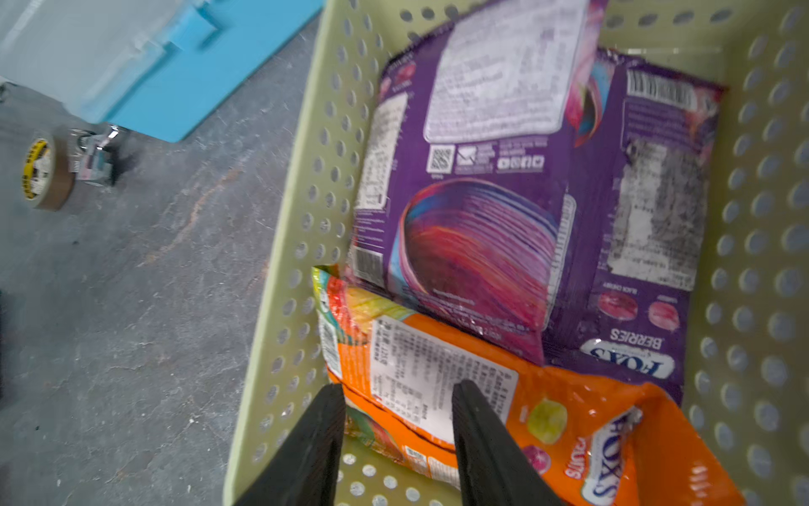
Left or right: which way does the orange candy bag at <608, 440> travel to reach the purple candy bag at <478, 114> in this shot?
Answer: left
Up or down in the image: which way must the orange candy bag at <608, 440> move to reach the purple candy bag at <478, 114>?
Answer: up
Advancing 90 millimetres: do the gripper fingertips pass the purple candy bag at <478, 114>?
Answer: yes
